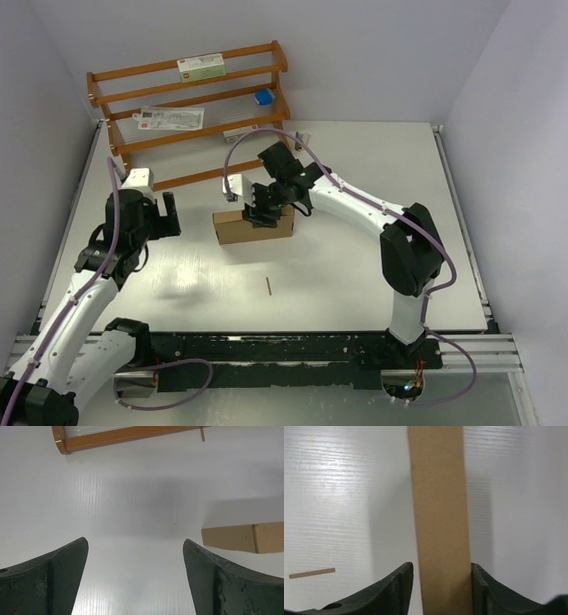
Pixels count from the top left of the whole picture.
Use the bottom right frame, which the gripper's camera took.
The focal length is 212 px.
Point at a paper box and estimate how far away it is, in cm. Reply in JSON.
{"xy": [438, 499], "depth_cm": 11.9}
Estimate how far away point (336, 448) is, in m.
0.227
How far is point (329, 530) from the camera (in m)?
0.237
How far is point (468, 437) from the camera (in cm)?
24.3
